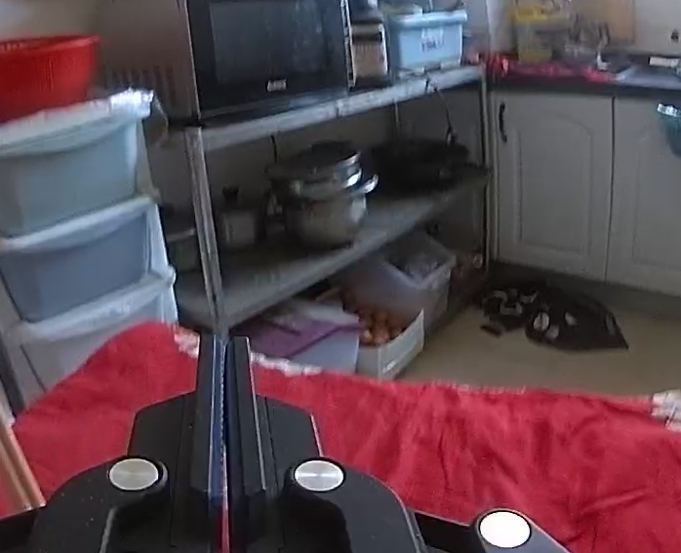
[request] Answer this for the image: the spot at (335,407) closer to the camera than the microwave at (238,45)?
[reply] Yep.
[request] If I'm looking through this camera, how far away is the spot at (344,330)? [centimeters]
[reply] 136.2 centimeters, roughly.
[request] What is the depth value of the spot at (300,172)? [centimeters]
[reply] 137.7 centimeters, roughly.
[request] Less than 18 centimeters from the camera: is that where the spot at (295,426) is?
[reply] Yep.
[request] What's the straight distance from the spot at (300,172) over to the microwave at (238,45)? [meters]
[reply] roughly 0.394 meters
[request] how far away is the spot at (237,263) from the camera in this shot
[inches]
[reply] Roughly 53.1 inches from the viewpoint.
